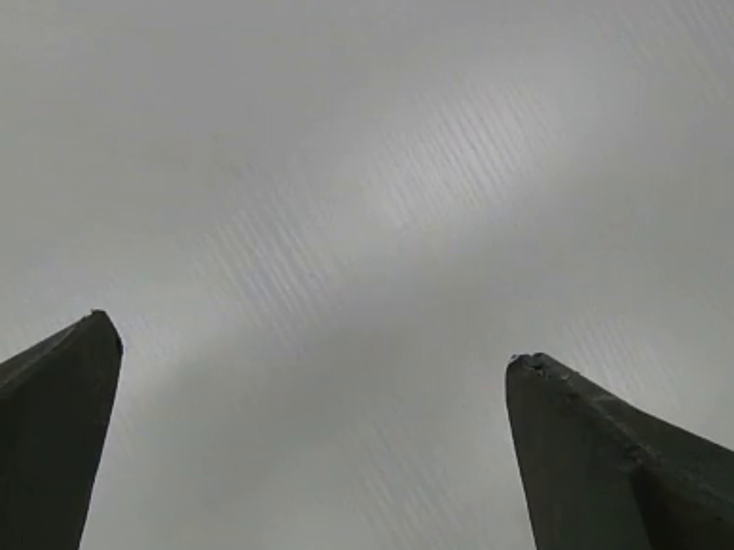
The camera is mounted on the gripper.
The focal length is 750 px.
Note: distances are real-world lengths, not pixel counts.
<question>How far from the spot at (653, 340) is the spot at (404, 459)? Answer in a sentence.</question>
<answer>Measured point to point, the spot at (404, 459) and the spot at (653, 340) are 13.4 cm apart.</answer>
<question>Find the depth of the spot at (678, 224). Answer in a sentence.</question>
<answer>The distance between the lens and the spot at (678, 224) is 37.1 cm.</answer>
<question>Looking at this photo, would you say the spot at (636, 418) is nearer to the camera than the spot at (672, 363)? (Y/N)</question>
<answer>Y</answer>
